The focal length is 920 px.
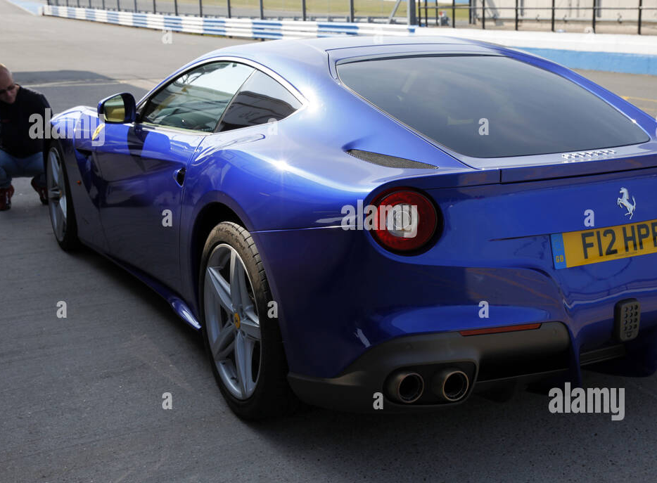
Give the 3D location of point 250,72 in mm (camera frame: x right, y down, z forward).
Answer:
(-342, -741, 4057)

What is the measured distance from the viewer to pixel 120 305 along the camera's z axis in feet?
16.7

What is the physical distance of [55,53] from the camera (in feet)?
91.7

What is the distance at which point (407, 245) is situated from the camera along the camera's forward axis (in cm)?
286

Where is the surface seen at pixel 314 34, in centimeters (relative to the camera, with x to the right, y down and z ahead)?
(-48, -730, 3253)

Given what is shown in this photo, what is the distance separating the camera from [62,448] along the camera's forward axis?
342 centimetres

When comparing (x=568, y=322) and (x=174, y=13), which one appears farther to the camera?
(x=174, y=13)

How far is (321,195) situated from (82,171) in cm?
278

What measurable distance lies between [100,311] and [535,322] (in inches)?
111

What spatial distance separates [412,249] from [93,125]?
9.95 ft

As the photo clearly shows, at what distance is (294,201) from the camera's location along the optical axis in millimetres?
3116

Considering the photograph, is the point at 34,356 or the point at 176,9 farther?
the point at 176,9

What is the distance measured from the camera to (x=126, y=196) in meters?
4.70

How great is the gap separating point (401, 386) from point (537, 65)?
1987 millimetres

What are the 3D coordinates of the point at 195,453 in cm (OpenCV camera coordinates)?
(-48, 77, 335)

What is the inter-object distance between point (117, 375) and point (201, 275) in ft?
2.28

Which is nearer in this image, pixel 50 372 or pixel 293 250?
pixel 293 250

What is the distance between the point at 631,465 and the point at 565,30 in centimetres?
2556

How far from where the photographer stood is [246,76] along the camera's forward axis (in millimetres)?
4065

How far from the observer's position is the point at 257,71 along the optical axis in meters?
4.01

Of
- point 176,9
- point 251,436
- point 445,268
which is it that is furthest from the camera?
point 176,9

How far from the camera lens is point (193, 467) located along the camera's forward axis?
3.24 m

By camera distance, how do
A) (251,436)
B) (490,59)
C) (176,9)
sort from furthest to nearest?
(176,9), (490,59), (251,436)
